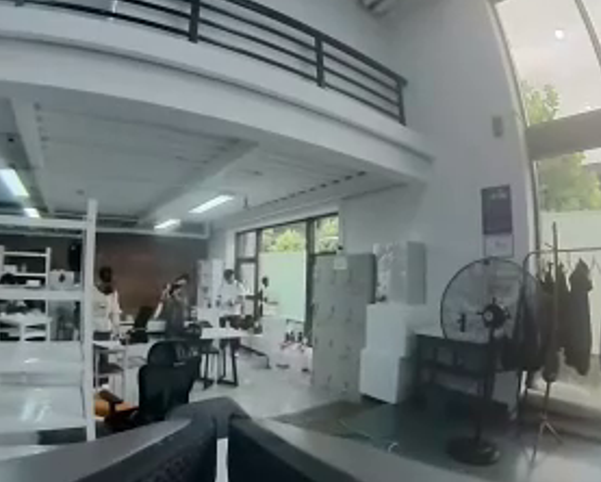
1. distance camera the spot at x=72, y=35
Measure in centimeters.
145.8 cm
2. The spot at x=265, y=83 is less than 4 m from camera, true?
yes
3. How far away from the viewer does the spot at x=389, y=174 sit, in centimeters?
355.7 cm
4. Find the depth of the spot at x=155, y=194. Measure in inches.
179.1 in
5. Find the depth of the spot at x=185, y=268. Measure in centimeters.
477.4 cm
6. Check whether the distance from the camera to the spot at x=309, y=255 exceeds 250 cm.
yes
